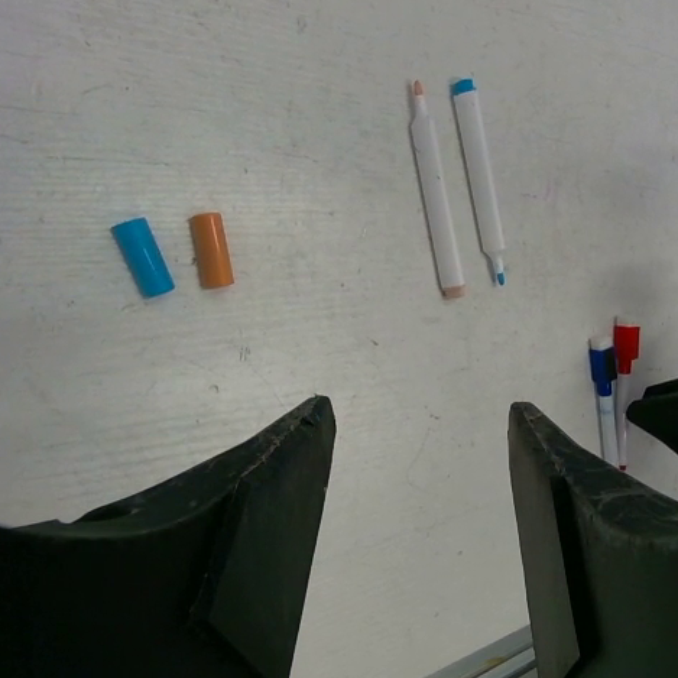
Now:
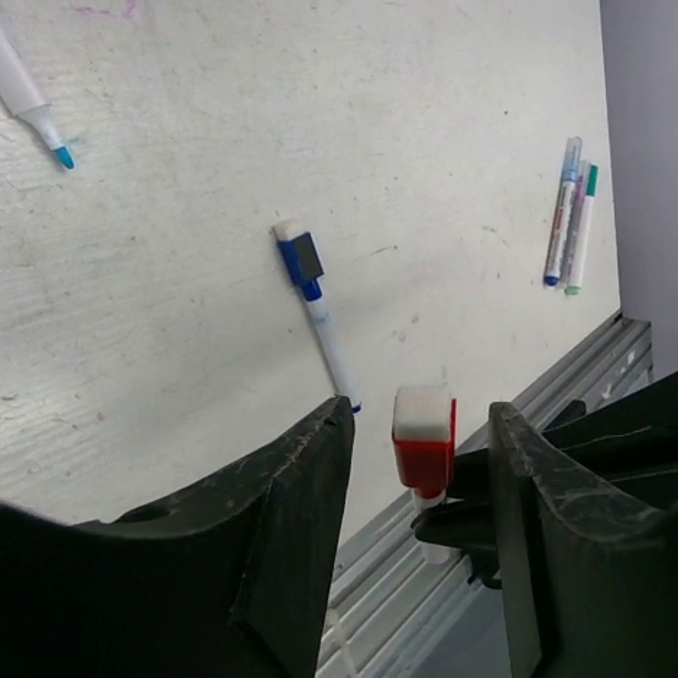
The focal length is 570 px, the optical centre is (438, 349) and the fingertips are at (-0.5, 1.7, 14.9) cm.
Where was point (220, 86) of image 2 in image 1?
[580, 242]
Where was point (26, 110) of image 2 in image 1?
[494, 251]
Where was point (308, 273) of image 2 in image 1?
[608, 376]
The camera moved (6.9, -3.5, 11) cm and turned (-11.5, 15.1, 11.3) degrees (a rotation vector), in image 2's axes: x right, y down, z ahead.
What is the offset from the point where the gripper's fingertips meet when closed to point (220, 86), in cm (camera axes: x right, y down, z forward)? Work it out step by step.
In image 1: (580, 242)
Lens distortion: small
Without the rotation = (580, 242) rotated by (11.5, -15.1, -11.3) degrees = (395, 109)
Shift in x = 395 - 220 = 175 px
Pixels from centre = 395 - 438 = -43 px
Depth = (focal length * move right - pixels from centre * move ahead) / shift = (570 * 6.9 - (-43) * 11) / 175 = (3933 - (-473)) / 175 = 4406 / 175 = 25.2 cm
Right of the camera ≈ -9.7 cm
Down from the camera ≈ -11.8 cm
From the fingertips = (right, down, depth) - fingertips = (-9.7, -11.8, 25.2) - (-0.5, 1.7, 14.9) = (-9.2, -13.5, 10.3) cm
Between the fingers? no
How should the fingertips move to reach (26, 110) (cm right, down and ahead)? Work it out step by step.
In image 1: (494, 251)
Lens distortion: small
Without the rotation = (494, 251) rotated by (11.5, -15.1, -11.3) degrees = (308, 131)
Shift in x = 308 - 26 = 282 px
Pixels from centre = 308 - 438 = -130 px
Depth = (focal length * move right - pixels from centre * move ahead) / shift = (570 * 6.9 - (-130) * 11) / 282 = (3933 - (-1430)) / 282 = 5363 / 282 = 19.0 cm
Right of the camera ≈ -14.0 cm
Down from the camera ≈ -8.1 cm
From the fingertips = (right, down, depth) - fingertips = (-14.0, -8.1, 19.0) - (-0.5, 1.7, 14.9) = (-13.5, -9.8, 4.1) cm
Between the fingers? no
